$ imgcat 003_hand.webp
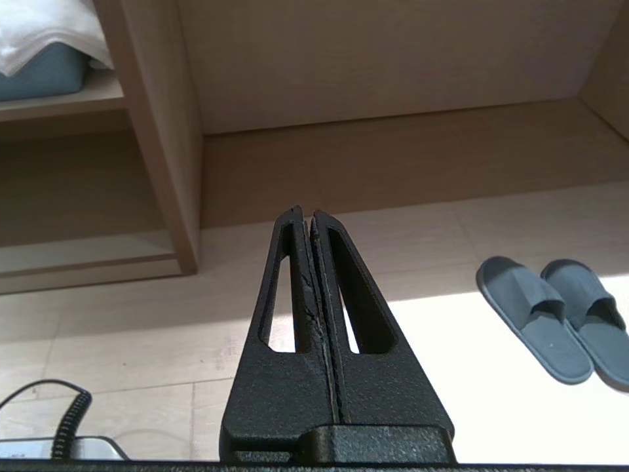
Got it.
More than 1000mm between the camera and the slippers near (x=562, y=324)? No.
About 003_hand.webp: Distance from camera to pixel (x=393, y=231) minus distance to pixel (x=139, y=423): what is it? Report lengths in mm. 309mm.
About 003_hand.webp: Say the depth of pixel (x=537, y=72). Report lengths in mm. 1286mm.
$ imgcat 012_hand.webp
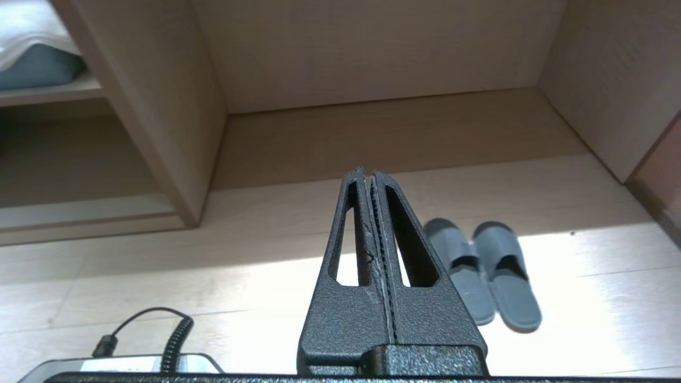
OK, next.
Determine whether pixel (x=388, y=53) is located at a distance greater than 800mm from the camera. Yes.
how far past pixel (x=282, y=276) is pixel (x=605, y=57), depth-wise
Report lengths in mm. 123mm.
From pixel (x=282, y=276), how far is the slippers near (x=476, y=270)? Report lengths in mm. 449mm.
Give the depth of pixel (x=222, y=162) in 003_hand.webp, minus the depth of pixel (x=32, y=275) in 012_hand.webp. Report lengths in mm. 306mm.
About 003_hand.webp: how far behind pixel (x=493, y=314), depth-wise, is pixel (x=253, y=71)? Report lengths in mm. 278mm.
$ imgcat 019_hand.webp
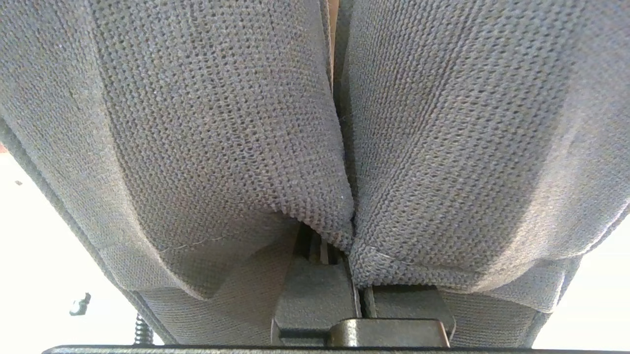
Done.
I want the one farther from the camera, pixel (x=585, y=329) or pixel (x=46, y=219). Pixel (x=46, y=219).
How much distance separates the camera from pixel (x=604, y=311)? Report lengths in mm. 640mm.
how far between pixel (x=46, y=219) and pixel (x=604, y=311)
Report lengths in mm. 1315mm.
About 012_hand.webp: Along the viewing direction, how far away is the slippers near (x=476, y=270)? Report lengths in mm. 775mm.
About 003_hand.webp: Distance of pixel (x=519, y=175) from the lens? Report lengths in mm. 1129mm.
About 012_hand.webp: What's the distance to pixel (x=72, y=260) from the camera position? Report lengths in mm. 883mm.
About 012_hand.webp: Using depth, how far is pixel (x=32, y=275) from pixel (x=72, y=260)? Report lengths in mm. 90mm.
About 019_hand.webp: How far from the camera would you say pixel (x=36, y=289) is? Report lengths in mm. 725mm.
